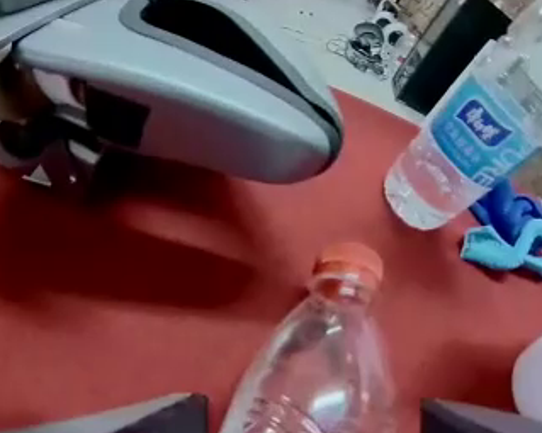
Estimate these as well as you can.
Q: What distance is the point at <515, 281> from the camera at? (Unit: cm)
A: around 17.6cm
Q: The point at <406, 308> vs the point at <418, 219>: is the first one farther from the camera? Write 1 for yes and 0 for no.
A: 0
Q: Give the depth of the point at <530, 272> relative to the camera. (Unit: cm)
A: around 18.6cm
Q: How far is the point at <406, 308> located from the point at <515, 281>? (Unit: cm)
A: around 15.0cm
Q: Between the point at <530, 272> and the point at <447, 342>, what's the distance? (Unit: cm)
A: around 16.7cm
Q: Looking at this photo, is the point at <447, 342> or the point at <468, 274> farther from where the picture was taken?
A: the point at <468, 274>
